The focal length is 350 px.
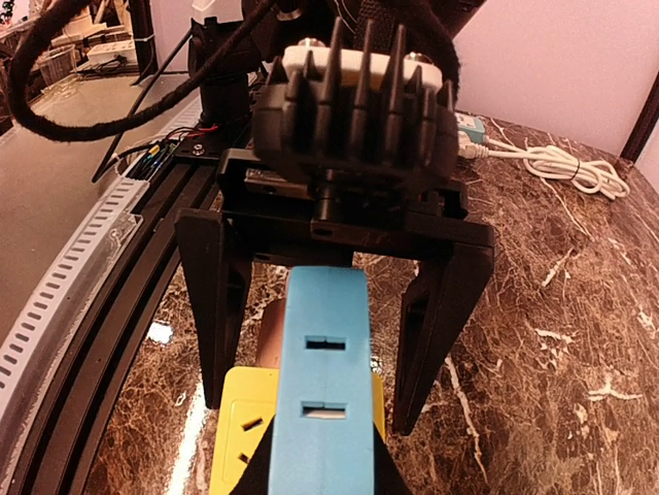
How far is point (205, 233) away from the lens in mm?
121

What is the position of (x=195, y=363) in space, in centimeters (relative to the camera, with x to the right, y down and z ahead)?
(-8.4, 7.7, 21.9)

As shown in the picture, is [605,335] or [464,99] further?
[464,99]

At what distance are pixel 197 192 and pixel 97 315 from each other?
159mm

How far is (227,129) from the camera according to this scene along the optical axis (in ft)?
1.34

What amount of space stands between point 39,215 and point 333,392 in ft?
1.31

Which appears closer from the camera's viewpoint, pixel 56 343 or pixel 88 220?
pixel 56 343

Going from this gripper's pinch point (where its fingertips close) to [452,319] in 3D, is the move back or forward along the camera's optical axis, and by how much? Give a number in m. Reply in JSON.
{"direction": "forward", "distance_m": 0.026}

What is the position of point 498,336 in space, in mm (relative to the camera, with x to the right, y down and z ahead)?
(138, 68, 243)

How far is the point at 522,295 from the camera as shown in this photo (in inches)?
10.68

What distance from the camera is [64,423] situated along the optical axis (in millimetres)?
174

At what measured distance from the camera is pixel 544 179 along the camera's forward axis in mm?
405

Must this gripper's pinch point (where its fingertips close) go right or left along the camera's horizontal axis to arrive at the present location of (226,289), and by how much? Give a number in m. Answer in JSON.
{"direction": "left", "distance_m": 0.035}

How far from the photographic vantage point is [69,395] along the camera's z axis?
0.617ft

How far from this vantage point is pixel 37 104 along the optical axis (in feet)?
1.71

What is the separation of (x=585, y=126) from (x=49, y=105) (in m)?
1.07

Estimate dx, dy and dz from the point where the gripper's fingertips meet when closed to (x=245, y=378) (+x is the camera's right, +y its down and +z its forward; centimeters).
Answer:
(-2.7, -0.5, 2.6)

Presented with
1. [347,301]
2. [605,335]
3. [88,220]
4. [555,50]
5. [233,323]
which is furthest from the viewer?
[555,50]

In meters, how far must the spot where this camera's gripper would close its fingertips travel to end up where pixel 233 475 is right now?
0.04

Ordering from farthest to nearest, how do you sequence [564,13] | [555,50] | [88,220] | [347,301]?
[555,50]
[564,13]
[88,220]
[347,301]

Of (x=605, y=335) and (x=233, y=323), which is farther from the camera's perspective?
(x=605, y=335)

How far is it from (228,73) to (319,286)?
0.38m

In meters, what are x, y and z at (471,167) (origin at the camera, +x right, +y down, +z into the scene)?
(0.188, -0.101, 0.404)

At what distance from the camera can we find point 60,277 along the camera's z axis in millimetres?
253

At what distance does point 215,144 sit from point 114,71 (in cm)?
48.8

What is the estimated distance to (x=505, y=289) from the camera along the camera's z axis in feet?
0.91

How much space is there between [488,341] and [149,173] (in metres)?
0.37
